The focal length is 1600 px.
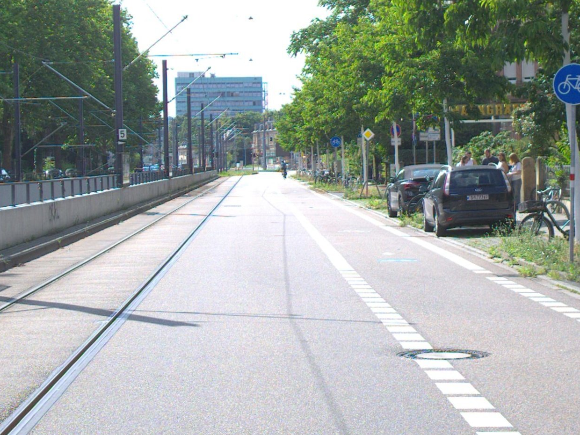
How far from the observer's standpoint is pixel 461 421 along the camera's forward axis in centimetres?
972

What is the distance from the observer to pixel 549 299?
62.1 ft

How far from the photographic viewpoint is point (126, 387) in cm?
1122

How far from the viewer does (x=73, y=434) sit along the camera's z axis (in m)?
9.25

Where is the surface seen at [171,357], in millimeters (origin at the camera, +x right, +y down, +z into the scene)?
(-964, 1127, 13011)

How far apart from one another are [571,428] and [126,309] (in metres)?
8.46

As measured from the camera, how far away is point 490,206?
112 ft

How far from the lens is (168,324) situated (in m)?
15.8

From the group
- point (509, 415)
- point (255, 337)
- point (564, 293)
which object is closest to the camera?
point (509, 415)

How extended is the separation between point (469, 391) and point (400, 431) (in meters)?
1.67

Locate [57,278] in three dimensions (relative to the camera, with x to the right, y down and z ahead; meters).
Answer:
(-3.27, 0.85, 22.50)

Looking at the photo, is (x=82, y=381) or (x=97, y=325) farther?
(x=97, y=325)

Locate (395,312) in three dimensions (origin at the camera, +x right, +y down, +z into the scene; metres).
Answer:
(1.12, 1.00, 17.10)

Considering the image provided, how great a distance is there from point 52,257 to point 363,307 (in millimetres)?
10736

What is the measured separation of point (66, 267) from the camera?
24.7 m

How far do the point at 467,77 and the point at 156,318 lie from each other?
2563 centimetres

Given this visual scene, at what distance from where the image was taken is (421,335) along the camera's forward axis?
14827mm

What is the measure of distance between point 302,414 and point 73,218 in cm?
2707

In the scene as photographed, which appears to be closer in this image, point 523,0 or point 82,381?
point 82,381

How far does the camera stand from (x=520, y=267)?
80.2 feet

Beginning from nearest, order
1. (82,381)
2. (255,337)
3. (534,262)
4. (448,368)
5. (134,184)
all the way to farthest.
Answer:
1. (82,381)
2. (448,368)
3. (255,337)
4. (534,262)
5. (134,184)

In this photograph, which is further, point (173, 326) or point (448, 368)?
point (173, 326)

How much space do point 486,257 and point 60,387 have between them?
16168 millimetres
